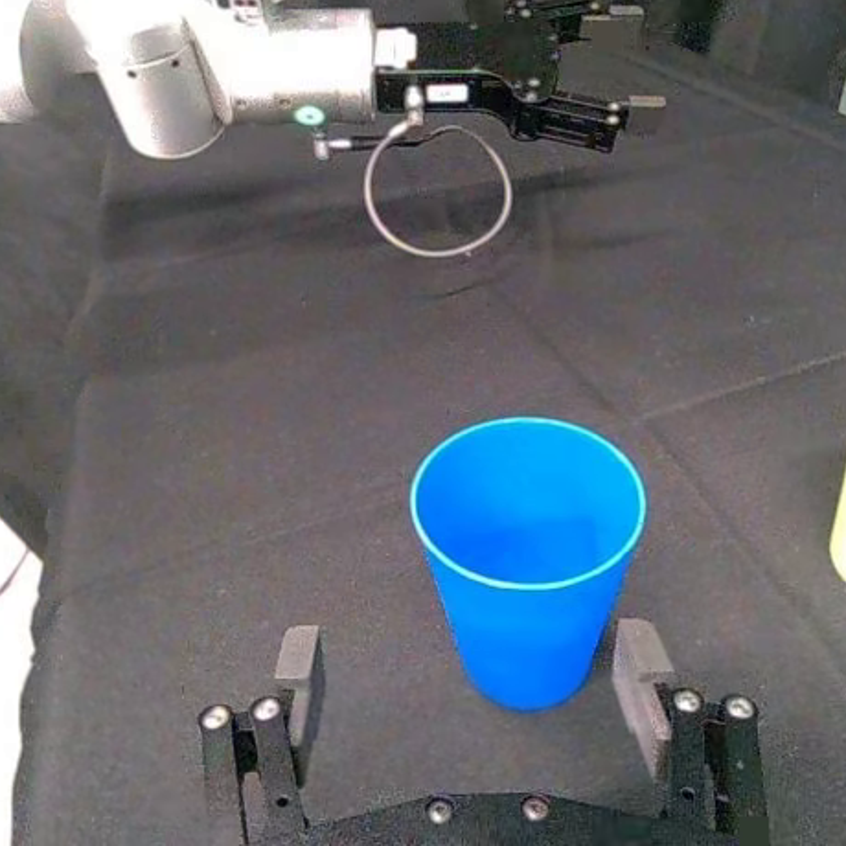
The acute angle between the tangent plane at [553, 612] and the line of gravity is 8 deg.
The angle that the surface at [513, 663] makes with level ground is 82 deg.
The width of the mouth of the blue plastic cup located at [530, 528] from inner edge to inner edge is 2.4 in.
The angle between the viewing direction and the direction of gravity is 48 deg.
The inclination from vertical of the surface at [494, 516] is 7 deg.
